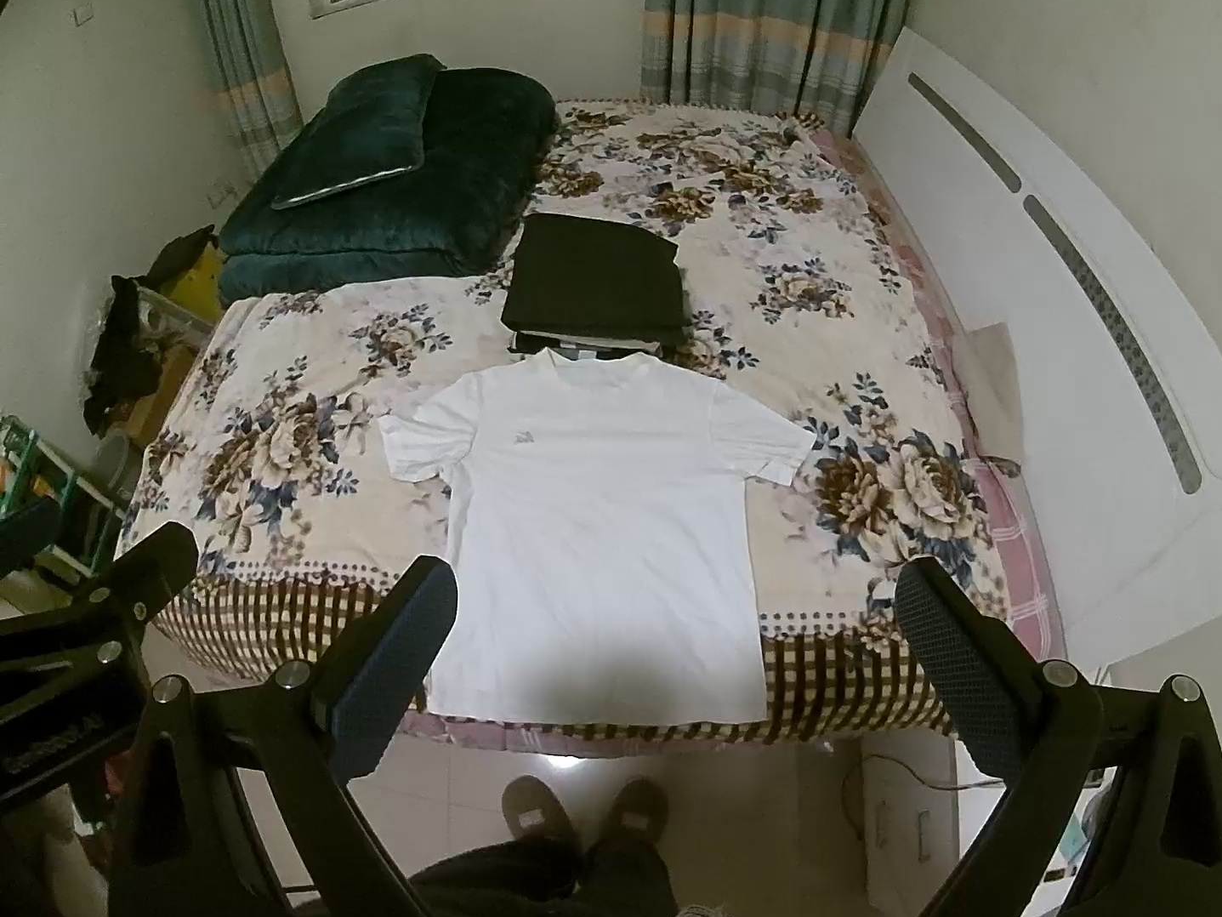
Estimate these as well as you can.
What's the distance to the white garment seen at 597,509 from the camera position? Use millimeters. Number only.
533
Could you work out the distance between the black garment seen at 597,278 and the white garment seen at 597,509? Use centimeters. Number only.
30.6
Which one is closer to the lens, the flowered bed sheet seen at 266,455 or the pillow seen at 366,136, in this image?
flowered bed sheet
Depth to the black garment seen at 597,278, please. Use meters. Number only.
0.672
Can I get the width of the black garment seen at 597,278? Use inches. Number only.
8.8
